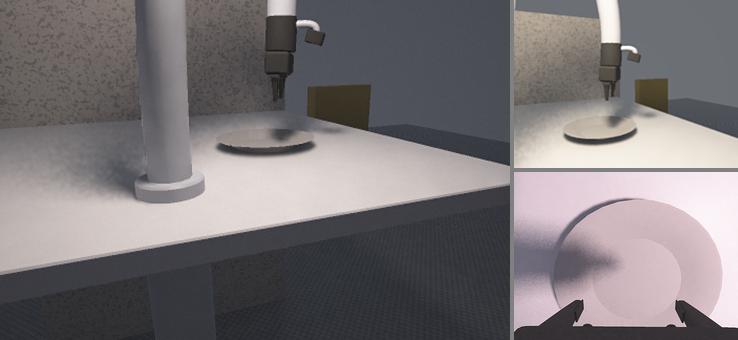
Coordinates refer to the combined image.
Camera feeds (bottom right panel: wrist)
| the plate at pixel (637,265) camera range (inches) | 8.0 |
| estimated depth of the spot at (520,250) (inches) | 8.0 |
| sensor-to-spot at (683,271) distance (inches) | 8.0 |
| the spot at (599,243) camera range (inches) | 7.5 |
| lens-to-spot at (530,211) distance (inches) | 7.5 |
